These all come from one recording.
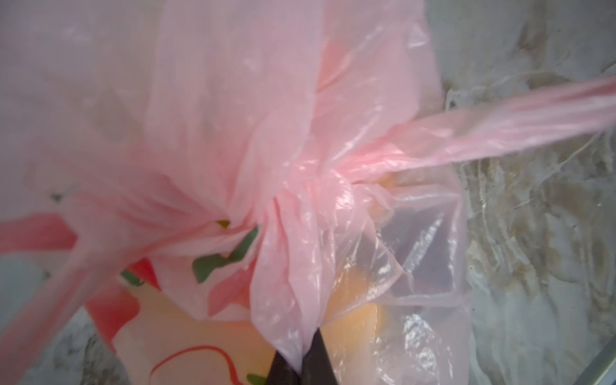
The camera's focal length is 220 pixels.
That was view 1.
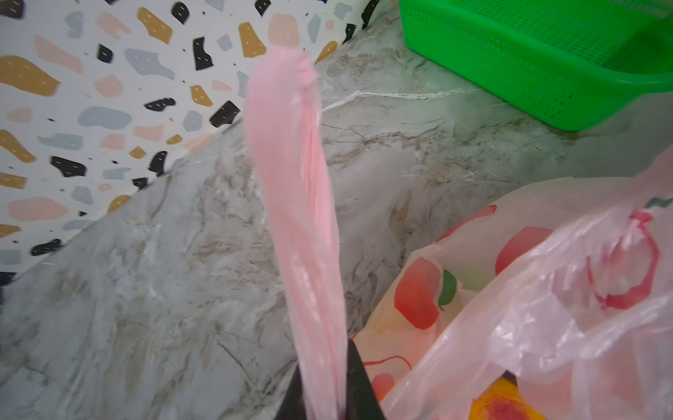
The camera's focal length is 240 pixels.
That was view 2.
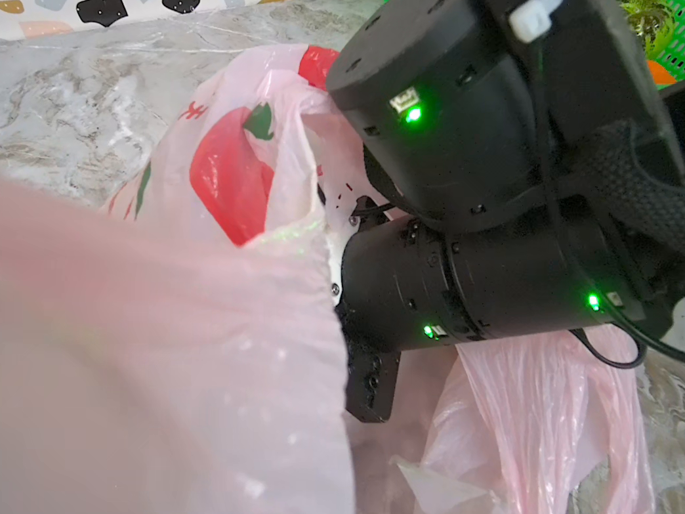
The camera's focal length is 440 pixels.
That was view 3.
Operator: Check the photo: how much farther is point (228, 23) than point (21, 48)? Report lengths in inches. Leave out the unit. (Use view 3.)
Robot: 4
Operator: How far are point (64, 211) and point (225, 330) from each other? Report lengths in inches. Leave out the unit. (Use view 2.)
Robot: 15
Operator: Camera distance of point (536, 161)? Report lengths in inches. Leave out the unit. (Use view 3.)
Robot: 5
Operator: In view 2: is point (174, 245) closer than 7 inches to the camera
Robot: No.
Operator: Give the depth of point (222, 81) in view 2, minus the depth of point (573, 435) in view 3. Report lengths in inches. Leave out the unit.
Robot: 8
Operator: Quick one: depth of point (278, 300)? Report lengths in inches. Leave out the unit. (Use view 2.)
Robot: 12
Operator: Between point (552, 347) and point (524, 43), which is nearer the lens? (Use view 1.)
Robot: point (552, 347)
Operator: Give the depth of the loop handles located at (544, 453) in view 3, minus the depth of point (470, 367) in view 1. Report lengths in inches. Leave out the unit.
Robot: 2
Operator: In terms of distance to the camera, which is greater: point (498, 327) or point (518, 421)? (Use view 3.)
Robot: point (518, 421)
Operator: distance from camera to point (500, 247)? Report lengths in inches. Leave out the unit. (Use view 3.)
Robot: 6
